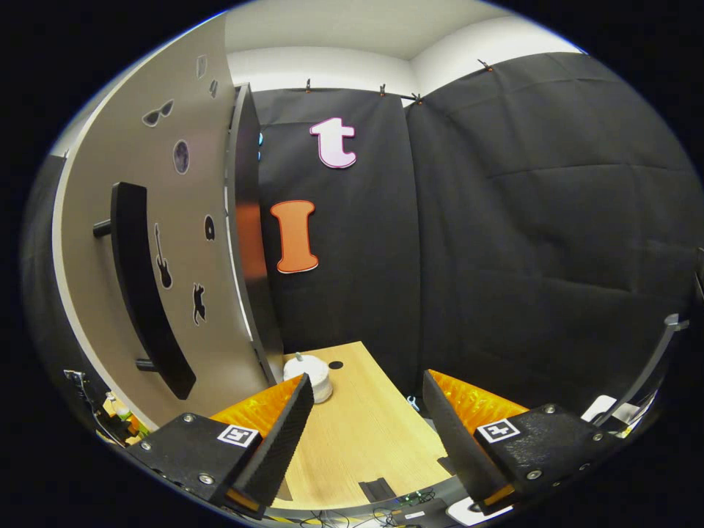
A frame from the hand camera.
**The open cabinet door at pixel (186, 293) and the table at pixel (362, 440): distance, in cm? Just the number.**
57.5

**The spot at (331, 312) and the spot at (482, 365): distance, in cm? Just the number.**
69.7

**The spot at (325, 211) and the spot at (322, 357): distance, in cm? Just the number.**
69.8

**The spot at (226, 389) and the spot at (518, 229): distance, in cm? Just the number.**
85.5

